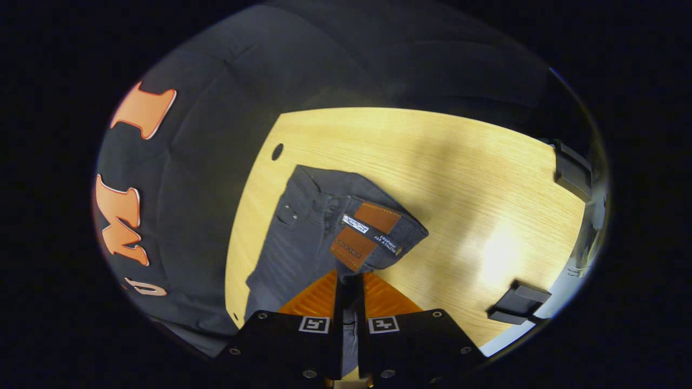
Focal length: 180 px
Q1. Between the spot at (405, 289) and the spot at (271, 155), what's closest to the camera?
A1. the spot at (405, 289)

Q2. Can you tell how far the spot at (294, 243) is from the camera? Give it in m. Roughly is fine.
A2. 0.28 m

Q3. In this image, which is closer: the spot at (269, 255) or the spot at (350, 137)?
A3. the spot at (350, 137)

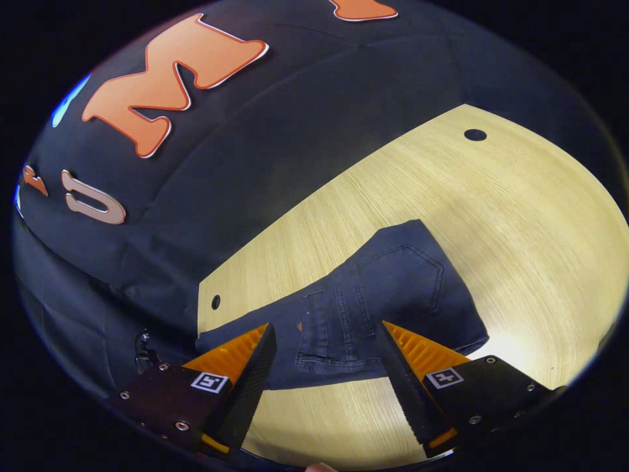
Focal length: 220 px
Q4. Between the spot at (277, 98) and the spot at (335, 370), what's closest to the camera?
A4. the spot at (335, 370)

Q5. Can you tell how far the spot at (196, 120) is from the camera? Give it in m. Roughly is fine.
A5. 0.29 m

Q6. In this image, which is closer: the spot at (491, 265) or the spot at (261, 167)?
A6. the spot at (491, 265)

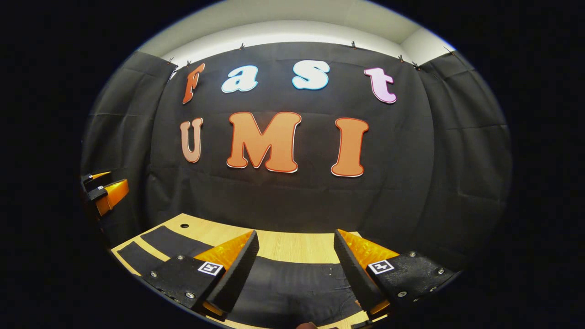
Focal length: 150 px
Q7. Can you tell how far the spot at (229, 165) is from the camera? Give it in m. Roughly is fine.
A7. 0.67 m

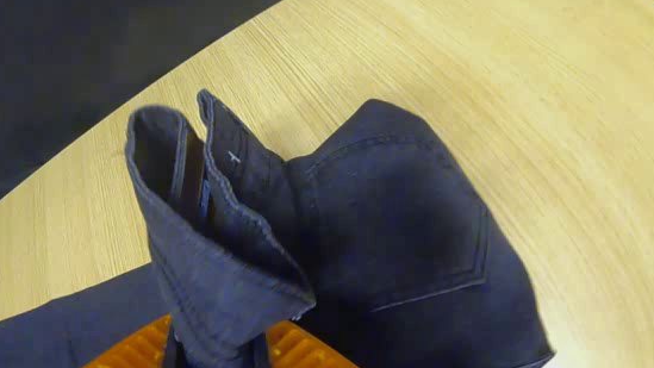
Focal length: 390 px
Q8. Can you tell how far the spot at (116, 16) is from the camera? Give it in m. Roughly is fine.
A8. 0.32 m

